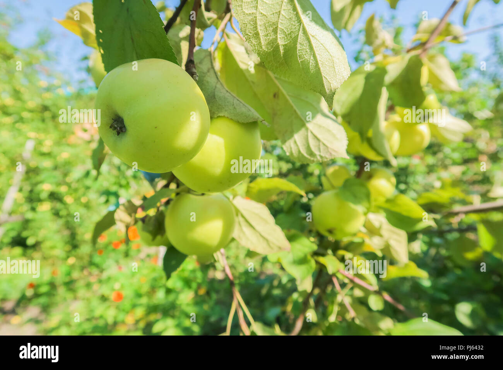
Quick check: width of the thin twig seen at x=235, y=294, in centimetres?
0.3

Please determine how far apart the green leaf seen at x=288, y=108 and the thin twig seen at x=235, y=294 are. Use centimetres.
16.6

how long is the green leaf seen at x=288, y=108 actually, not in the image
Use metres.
0.088

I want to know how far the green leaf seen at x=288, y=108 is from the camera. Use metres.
0.180

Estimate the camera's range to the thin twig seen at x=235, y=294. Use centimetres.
27.5

